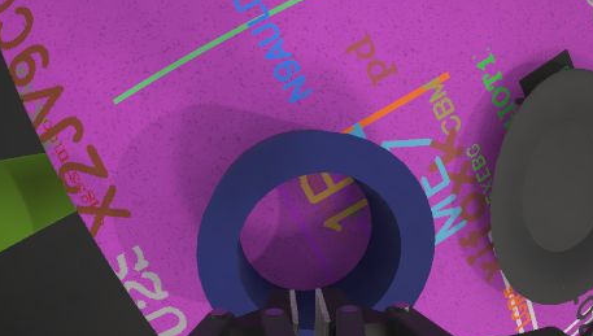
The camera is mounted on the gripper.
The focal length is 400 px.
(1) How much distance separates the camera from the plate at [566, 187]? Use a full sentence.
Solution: The range from the camera to the plate at [566, 187] is 9.4 in.
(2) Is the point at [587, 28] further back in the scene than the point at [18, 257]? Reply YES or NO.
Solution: NO.
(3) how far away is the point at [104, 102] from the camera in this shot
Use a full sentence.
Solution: The camera is separated from the point at [104, 102] by 8.0 in.
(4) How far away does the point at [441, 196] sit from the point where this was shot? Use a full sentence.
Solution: The point at [441, 196] sits 9.1 in from the camera.
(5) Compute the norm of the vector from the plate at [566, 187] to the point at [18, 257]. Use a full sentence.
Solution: Going straight from the plate at [566, 187] to the point at [18, 257] covers 55.3 in.
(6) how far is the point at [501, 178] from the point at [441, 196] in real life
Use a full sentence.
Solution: The distance from the point at [441, 196] to the point at [501, 178] is 1.5 in.
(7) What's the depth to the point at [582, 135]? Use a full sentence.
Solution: From the lens, the point at [582, 135] is about 9.3 in away.
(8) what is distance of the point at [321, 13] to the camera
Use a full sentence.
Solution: The point at [321, 13] appears at a camera distance of 8.3 in.
